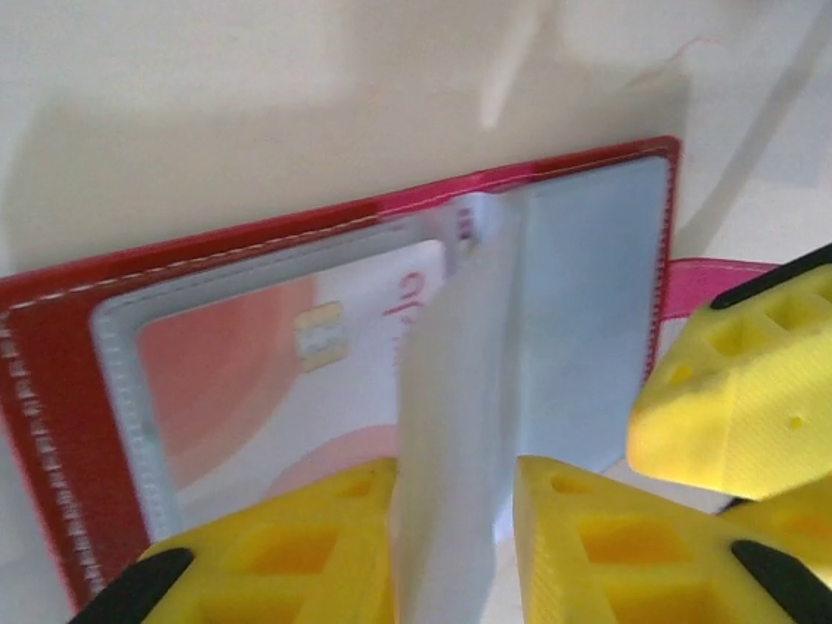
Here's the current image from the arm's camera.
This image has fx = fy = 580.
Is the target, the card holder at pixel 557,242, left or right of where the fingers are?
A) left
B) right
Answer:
B) right
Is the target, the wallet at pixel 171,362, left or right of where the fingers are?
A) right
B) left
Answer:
B) left
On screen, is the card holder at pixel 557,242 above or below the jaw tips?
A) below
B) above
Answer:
B) above
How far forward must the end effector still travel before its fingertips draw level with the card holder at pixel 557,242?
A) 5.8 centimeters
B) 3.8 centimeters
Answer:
A) 5.8 centimeters
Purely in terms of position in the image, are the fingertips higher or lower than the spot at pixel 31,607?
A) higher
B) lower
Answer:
A) higher
